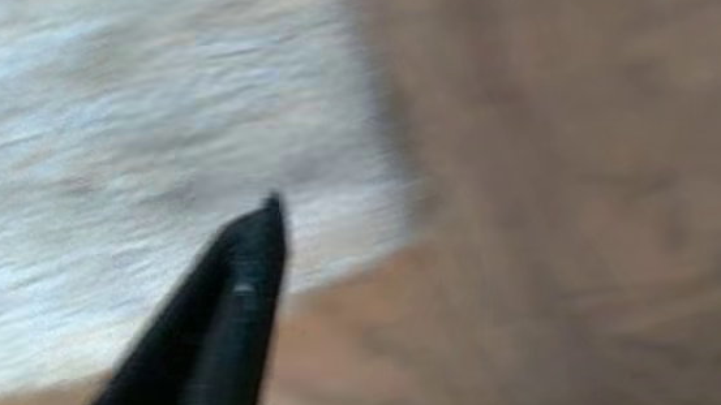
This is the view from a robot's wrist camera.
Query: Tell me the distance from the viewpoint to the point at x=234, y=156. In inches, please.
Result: 8.9 inches
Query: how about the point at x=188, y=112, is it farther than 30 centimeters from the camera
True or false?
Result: False
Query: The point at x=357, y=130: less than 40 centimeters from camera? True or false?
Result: True
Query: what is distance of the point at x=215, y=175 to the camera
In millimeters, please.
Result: 228 millimeters
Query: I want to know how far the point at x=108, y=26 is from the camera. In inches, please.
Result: 7.7 inches
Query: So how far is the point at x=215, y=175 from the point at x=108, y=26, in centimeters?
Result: 4.8 centimeters
